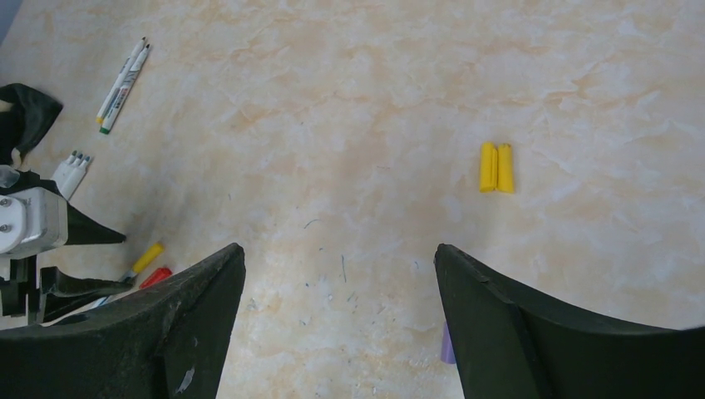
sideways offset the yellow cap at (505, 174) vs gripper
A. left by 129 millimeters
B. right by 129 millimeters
B.

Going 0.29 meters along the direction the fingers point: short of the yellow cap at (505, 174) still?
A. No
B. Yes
A.

